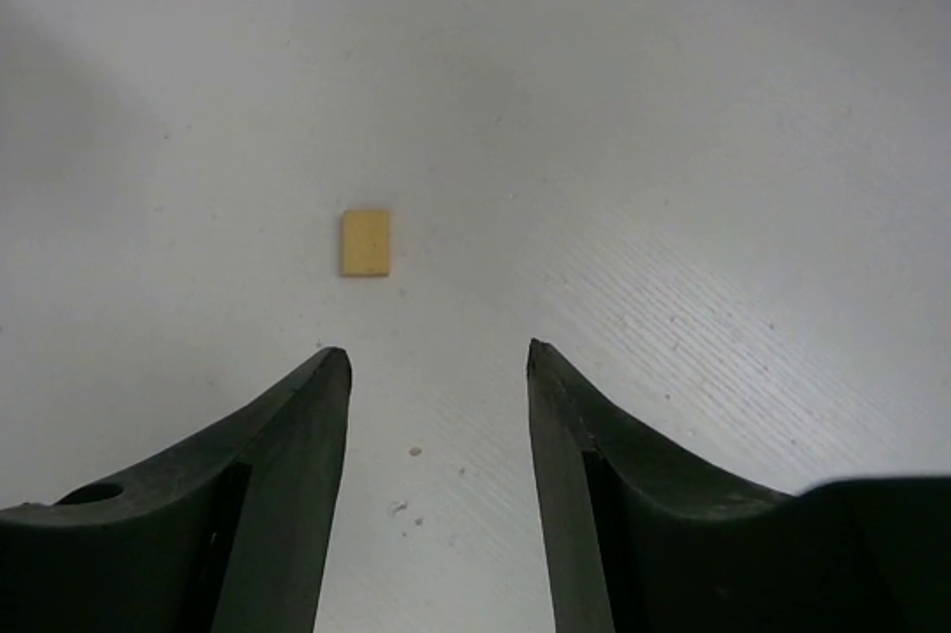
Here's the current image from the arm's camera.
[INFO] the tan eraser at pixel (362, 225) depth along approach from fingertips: 155 mm
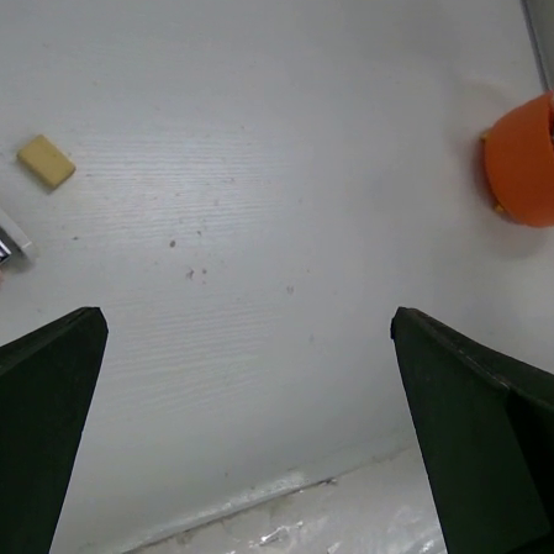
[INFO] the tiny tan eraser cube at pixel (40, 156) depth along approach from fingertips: 181 mm
